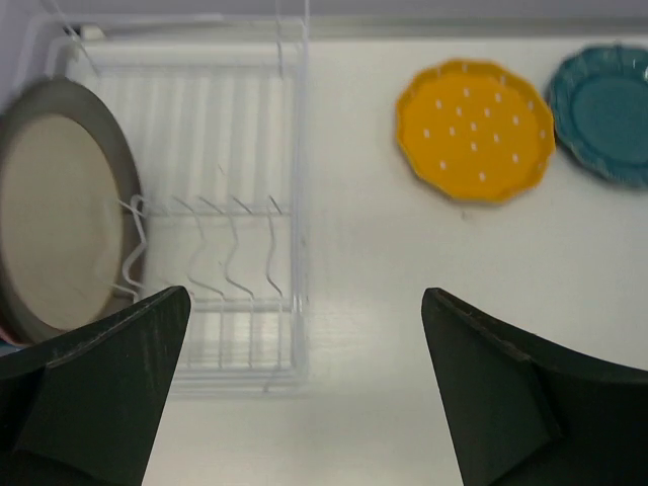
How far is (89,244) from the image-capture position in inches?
14.66

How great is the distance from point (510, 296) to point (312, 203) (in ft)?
0.814

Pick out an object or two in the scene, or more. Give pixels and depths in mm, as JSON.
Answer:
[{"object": "dark-rimmed cream plate", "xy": [61, 203], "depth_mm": 341}]

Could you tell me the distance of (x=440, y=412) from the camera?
0.404 metres

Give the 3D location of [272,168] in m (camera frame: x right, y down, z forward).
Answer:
(-0.057, -0.098, 0.478)

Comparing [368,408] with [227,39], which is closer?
[368,408]

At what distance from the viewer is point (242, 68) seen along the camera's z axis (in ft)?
1.700

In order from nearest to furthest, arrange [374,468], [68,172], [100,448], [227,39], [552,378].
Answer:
1. [552,378]
2. [100,448]
3. [68,172]
4. [374,468]
5. [227,39]

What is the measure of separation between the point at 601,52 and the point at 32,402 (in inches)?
26.71

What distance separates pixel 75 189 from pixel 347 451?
1.178 feet

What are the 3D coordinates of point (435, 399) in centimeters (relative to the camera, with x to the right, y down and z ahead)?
(12.0, 15.5, 40.8)

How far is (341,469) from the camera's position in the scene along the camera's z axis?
38.8cm

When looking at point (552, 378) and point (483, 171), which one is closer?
point (552, 378)

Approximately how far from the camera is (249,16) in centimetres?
52.9

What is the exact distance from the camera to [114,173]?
404 mm

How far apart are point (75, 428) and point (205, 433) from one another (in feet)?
1.158

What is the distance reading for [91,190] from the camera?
374mm

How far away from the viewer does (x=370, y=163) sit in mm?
483
